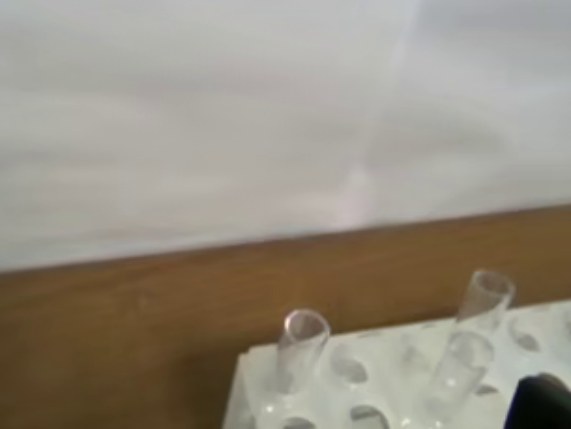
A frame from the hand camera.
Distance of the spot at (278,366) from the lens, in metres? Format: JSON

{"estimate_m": 0.260}

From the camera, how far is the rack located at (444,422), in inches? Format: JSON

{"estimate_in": 10.4}

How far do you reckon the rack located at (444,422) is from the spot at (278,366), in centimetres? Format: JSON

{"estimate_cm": 7.2}

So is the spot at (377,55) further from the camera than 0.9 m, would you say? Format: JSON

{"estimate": false}

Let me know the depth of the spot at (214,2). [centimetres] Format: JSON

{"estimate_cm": 29.5}

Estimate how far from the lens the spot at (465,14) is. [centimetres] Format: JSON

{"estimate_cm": 35.3}

